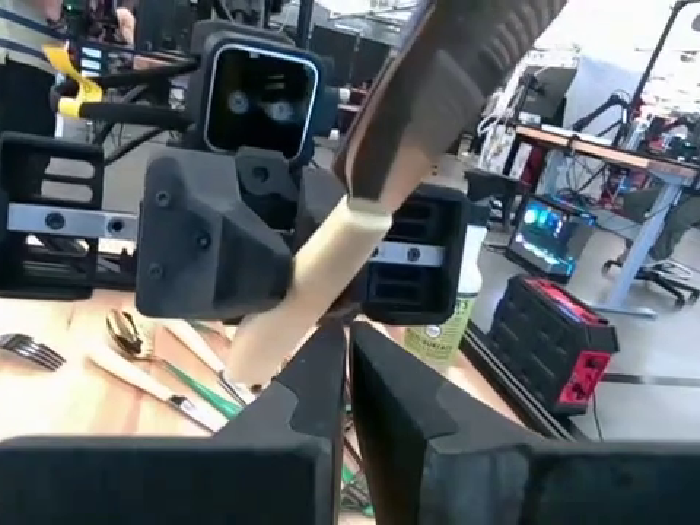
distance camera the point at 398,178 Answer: Its depth is about 8.7 cm.
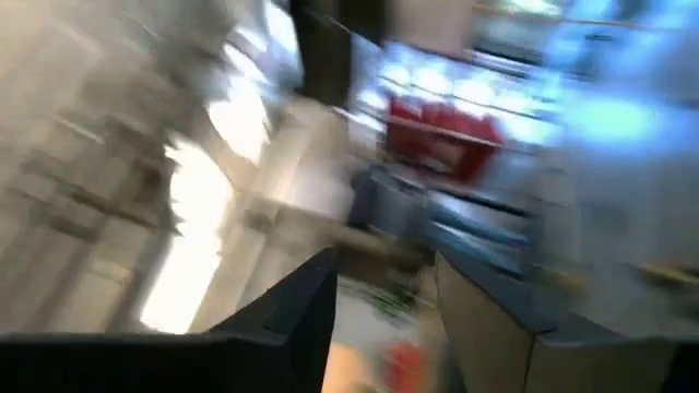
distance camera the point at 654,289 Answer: Its depth is about 143.8 cm.
